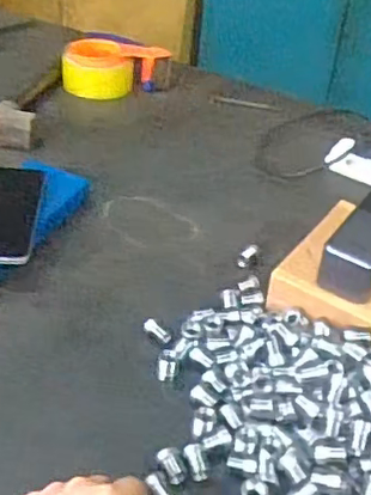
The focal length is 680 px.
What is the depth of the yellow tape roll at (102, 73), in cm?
107.6
